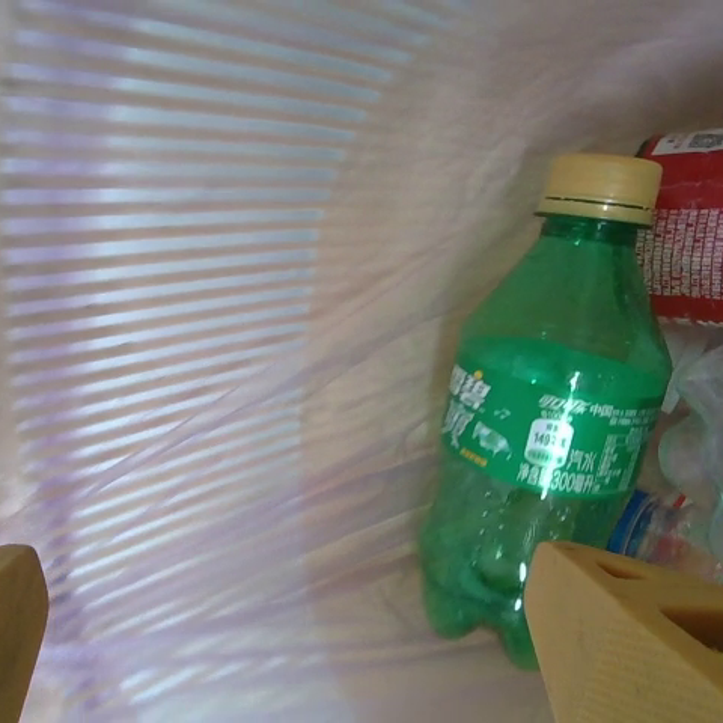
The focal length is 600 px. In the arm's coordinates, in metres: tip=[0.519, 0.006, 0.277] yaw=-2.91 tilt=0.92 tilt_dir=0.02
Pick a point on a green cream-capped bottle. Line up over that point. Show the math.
Green cream-capped bottle: at (546, 437)
Going straight down, the gripper lands at: (608, 412)
Gap right in the picture ≈ -0.012 m
Gap up in the picture ≈ -0.010 m
Picture right, in the arm's axes = (cos(yaw), sin(yaw)) = (cos(-2.91), sin(-2.91)) = (-0.973, -0.230)
Picture up, in the arm's axes = (-sin(yaw), cos(yaw)) = (0.230, -0.973)
Move = gap right × picture right + gap up × picture up = -0.012 × (-0.973, -0.230) + (-0.010) × (0.230, -0.973) = (0.009, 0.012) m
New position = tip + move = (0.519, 0.006) + (0.009, 0.012) = (0.528, 0.018) m
Length of the move = √(0.009² + 0.012²) = 0.015 m
Lined up before moving (within 0.02 m)? 0.015 < 0.02, so yes
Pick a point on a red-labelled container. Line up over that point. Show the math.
Red-labelled container: at (704, 226)
Going straight down, the gripper lands at: (608, 412)
Gap right in the picture ≈ 0.002 m
Gap up in the picture ≈ 0.047 m
Picture right, in the arm's axes = (cos(yaw), sin(yaw)) = (cos(-2.91), sin(-2.91)) = (-0.973, -0.230)
Picture up, in the arm's axes = (-sin(yaw), cos(yaw)) = (0.230, -0.973)
Move = gap right × picture right + gap up × picture up = 0.002 × (-0.973, -0.230) + 0.047 × (0.230, -0.973) = (0.009, -0.046) m
New position = tip + move = (0.519, 0.006) + (0.009, -0.046) = (0.528, -0.040) m
Length of the move = √(0.009² + (-0.046)²) = 0.047 m
Lined up before moving (within 0.02 m)? 0.047 ≥ 0.02, so no
